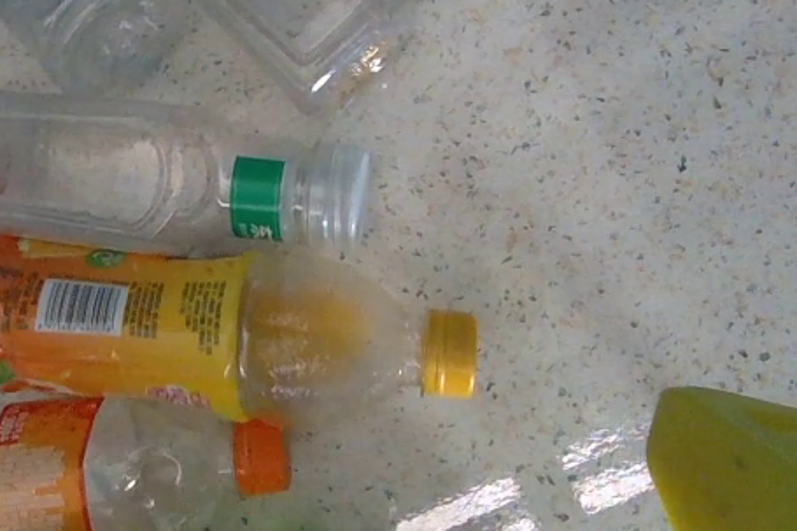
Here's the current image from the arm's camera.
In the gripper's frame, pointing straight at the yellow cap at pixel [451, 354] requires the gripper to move down.
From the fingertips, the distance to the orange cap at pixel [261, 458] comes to 18.2 centimeters.
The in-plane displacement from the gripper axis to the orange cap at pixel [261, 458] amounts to 1.6 centimeters to the left and 14.1 centimeters down.
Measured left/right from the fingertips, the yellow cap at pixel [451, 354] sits 5.1 centimeters to the right.
